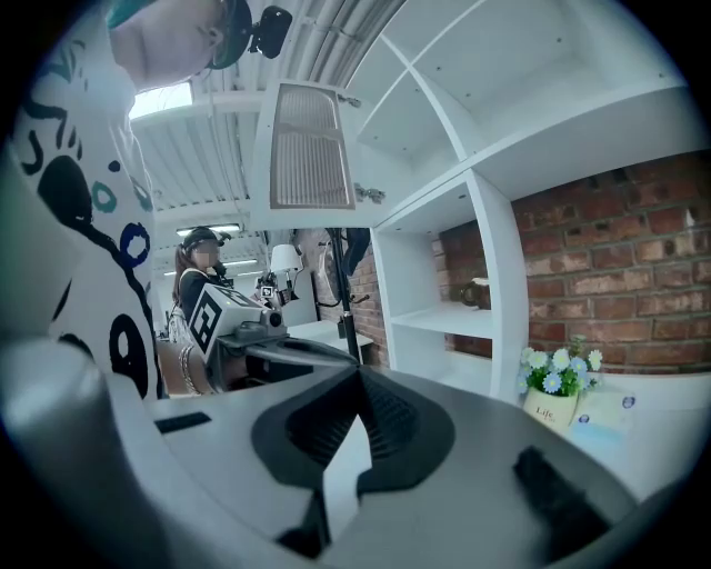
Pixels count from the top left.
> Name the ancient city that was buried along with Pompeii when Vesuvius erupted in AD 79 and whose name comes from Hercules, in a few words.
Herculaneum
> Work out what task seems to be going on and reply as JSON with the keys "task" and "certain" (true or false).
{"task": "people wearing head-mounted gear seem to be using hand-held grippers near white shelving, perhaps to record demonstrations", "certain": false}
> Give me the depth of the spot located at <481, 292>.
roughly 0.311 m
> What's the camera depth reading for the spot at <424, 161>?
roughly 0.507 m
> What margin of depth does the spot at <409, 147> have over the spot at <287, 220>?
roughly 0.149 m
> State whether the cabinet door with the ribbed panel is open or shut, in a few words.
It is open.
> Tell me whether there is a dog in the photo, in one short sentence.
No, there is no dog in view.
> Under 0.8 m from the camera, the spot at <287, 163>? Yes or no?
yes
